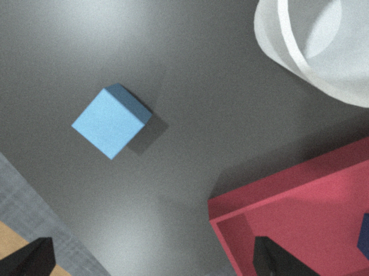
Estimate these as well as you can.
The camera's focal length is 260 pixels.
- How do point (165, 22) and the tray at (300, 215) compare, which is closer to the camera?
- point (165, 22)
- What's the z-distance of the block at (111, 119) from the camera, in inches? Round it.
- 6 inches
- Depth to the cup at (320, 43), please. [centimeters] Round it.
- 17 centimeters
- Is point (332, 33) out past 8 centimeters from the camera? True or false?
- true
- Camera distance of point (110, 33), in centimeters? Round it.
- 18 centimeters
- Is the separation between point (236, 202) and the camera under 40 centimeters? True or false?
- true
